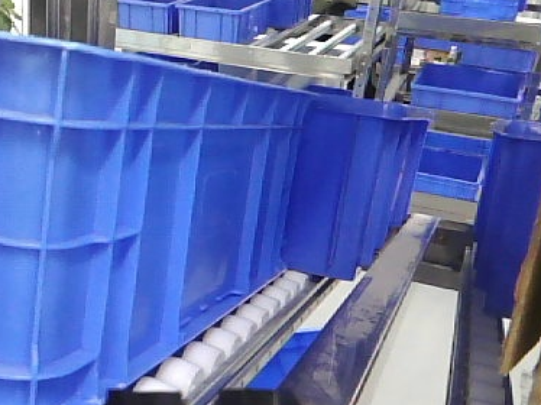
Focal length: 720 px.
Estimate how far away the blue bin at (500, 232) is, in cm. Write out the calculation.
Actual span ~ 15.8 cm
Edges: (485, 293), (528, 122)
Span in the image = sqrt((528 - 485)**2 + (293 - 122)**2) = 176 px
Depth = focal length * actual span / span in the image = 720 * 15.8 / 176 = 64.6 cm
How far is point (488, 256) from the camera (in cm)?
66.0
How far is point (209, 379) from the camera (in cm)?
45.2
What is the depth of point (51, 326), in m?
0.312
